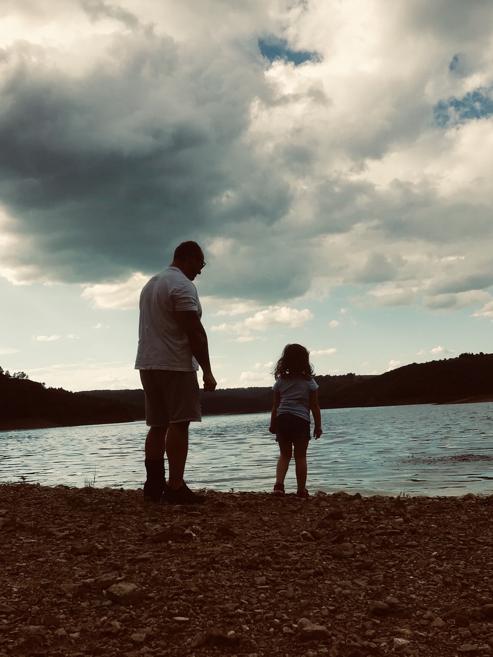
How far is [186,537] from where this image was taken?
476 cm

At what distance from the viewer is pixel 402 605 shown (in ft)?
11.3

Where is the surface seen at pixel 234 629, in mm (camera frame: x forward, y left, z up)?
(3165, 65, -1673)

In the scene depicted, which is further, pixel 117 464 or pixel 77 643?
pixel 117 464

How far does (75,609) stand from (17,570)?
95 centimetres

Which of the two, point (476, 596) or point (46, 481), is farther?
point (46, 481)

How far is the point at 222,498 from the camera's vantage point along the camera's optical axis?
703cm

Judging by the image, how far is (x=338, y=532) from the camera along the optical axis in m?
5.09

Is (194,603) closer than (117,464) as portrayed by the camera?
Yes

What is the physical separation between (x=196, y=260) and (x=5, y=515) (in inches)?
136

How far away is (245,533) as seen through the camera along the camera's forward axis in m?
5.00

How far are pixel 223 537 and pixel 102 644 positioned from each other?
1926 millimetres

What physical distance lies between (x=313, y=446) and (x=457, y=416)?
39.4m

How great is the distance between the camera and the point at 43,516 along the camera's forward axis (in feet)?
19.6

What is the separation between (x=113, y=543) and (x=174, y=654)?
1.93 m

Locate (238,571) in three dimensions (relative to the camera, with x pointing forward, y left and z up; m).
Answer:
(4.04, 0.06, -1.73)

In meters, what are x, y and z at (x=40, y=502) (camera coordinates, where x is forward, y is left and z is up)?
(7.04, 2.53, -2.14)

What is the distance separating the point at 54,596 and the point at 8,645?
0.62 meters

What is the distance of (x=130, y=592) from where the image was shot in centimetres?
354

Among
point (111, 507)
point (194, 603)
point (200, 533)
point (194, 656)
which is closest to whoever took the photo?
point (194, 656)

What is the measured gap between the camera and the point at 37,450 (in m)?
27.6

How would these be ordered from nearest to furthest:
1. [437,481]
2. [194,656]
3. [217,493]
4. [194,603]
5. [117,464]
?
[194,656] → [194,603] → [217,493] → [437,481] → [117,464]

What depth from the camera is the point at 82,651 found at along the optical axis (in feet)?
9.66
